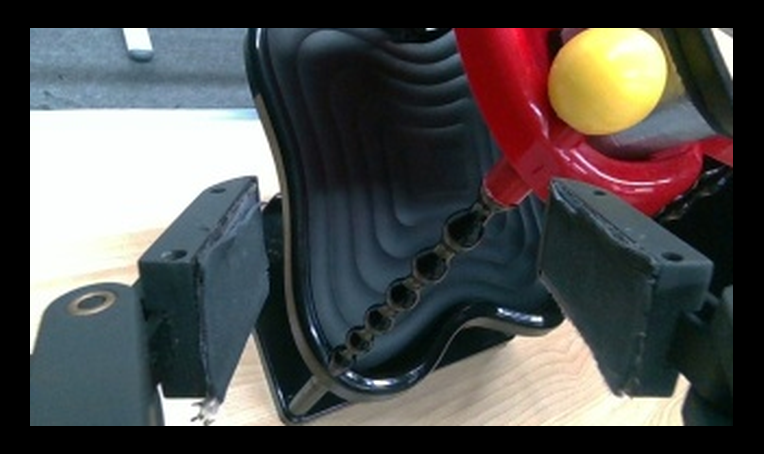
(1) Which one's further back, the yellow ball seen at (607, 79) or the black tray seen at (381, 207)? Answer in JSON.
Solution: {"value": "black tray"}
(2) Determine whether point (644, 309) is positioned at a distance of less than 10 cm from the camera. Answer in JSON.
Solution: {"value": true}
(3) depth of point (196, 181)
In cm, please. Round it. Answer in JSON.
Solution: {"value_cm": 46}
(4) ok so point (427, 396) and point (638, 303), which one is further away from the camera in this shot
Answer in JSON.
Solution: {"value": "point (427, 396)"}
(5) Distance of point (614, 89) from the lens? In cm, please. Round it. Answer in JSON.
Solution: {"value_cm": 13}
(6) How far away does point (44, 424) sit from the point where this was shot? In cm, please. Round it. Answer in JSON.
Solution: {"value_cm": 5}
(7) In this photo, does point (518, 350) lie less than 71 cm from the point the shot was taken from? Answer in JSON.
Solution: {"value": true}
